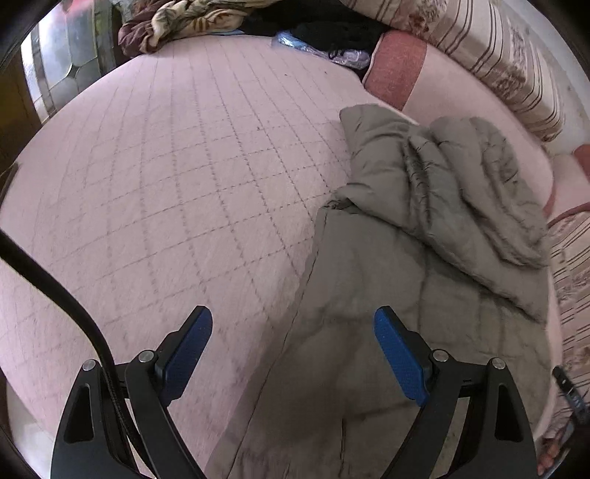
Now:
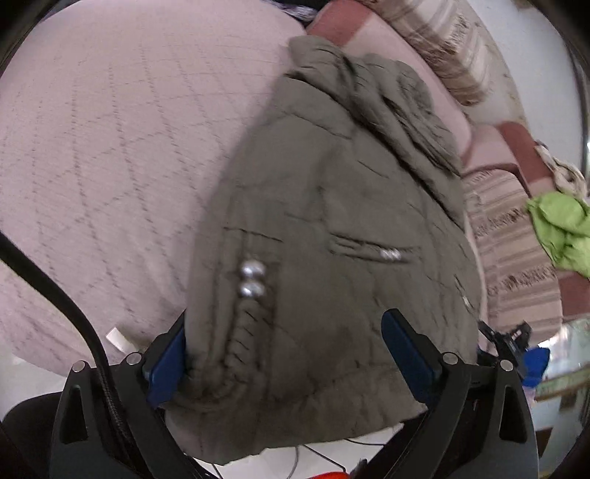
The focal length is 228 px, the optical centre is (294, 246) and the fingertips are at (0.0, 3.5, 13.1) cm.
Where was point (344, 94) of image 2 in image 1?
[414, 224]
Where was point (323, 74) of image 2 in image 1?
[383, 198]
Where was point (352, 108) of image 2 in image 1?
[424, 243]
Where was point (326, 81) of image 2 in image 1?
[387, 209]
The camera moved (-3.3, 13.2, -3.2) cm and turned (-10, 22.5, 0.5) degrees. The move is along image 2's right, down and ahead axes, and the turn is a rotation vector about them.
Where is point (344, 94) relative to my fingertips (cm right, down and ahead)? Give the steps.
Match in image 1: (414, 224)
Lens distortion: too large to triangulate
Depth ≈ 23.0 cm
Right of the camera ≈ 6.3 cm
Down from the camera ≈ -18.7 cm
Offset = (right, down, depth) − fingertips = (6.3, -18.7, 23.0) − (0.0, 3.5, 13.1) = (6.3, -22.2, 9.9) cm
If I closed now, would that point be between the fingertips? no
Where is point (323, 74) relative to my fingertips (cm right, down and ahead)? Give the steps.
Match in image 1: (383, 198)
Lens distortion: too large to triangulate
Depth ≈ 21.2 cm
Right of the camera ≈ 3.5 cm
Down from the camera ≈ -20.5 cm
Offset = (right, down, depth) − fingertips = (3.5, -20.5, 21.2) − (0.0, 3.5, 13.1) = (3.5, -24.0, 8.1) cm
If I closed now, would that point be between the fingertips? no
